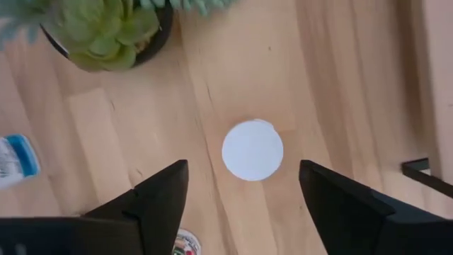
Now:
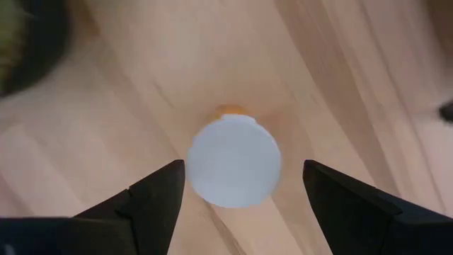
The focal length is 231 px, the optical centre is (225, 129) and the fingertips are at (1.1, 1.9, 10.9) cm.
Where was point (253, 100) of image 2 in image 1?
[271, 117]
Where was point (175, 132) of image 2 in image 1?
[210, 128]
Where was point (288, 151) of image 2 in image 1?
[287, 160]
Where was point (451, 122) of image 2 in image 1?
[407, 175]
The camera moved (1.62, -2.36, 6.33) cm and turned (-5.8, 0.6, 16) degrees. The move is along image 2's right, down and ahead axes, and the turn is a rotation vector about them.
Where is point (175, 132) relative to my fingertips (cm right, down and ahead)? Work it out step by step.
Same point in image 1: (210, 128)
Lens distortion: small
Corrected for the turn = (210, 128) rotated by (5.8, -0.6, -16) degrees = (205, 109)
Disparity in x = 205 − 175 = 30 px
Pixels from centre = 205 − 225 = -20 px
Depth = (focal length × move right − pixels from centre × move ahead) / disparity = (231 × 1.62 − (-20) × 6.33) / 30 = (374.22 − (-126.6)) / 30 = 500.82 / 30 = 16.7 cm
Right of the camera = (x − centre x) × depth / focal length = (175 − 225) × 16.7 / 231 = -3.6 cm
Down from the camera = (y − centre y) × depth / focal length = (132 − 129) × 16.7 / 231 = 0.2 cm
From the fingertips = (right, down, depth) − fingertips = (-3.6, 0.2, 16.7) − (1.1, 1.9, 10.9) = (-4.7, -1.7, 5.8) cm
Between the fingers? no
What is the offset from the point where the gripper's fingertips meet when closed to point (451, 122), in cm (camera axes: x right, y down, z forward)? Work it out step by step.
Same point in image 1: (407, 175)
Lens distortion: small
Corrected for the turn = (407, 175) rotated by (5.8, -0.6, -16) degrees = (405, 100)
Disparity in x = 405 − 451 = -46 px
Pixels from centre = 405 − 225 = 180 px
Depth = (focal length × move right − pixels from centre × move ahead) / disparity = (231 × 1.62 − 180 × 6.33) / (-46) = (374.22 − 1139.4) / (-46) = -765.18 / (-46) = 16.6 cm
Right of the camera ≈ 16.5 cm
Down from the camera ≈ -0.5 cm
From the fingertips = (right, down, depth) − fingertips = (16.5, -0.5, 16.6) − (1.1, 1.9, 10.9) = (15.4, -2.4, 5.7) cm
Between the fingers? no
